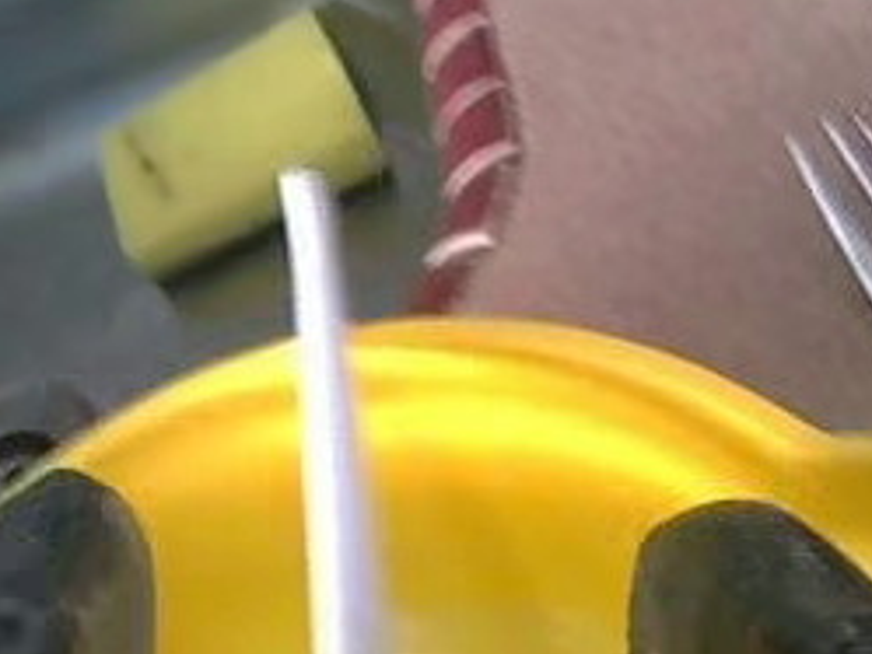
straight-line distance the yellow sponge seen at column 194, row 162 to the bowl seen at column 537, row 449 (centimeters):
37
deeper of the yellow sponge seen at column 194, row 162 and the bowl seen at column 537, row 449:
yellow sponge
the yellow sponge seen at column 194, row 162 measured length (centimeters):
9
